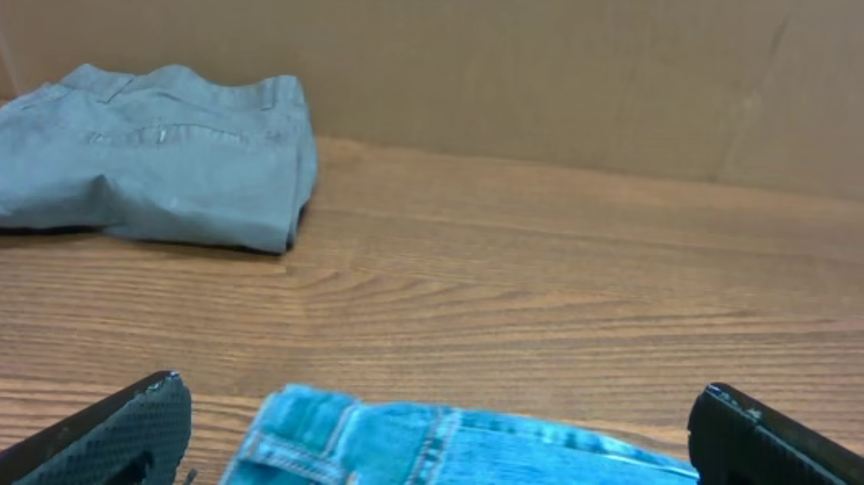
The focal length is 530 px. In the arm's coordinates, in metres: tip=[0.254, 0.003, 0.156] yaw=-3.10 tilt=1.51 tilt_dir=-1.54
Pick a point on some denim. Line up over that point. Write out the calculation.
Denim: at (335, 451)
Where the gripper would land: below the picture
Error right in the picture ≈ -0.029 m
Error up in the picture ≈ 0.096 m
Picture right, in the arm's axes = (cos(yaw), sin(yaw)) = (cos(-3.10), sin(-3.10)) = (-0.999, -0.042)
Picture up, in the arm's axes = (-sin(yaw), cos(yaw)) = (0.042, -0.999)
Move = error right × picture right + error up × picture up = -0.029 × (-0.999, -0.042) + 0.096 × (0.042, -0.999) = (0.033, -0.095) m
New position = tip + move = (0.254, 0.003) + (0.033, -0.095) = (0.287, -0.092) m
Distance to move = √(0.033² + (-0.095)²) = 0.101 m
Already lined up (within 0.02 m)? 0.101 ≥ 0.02, so no
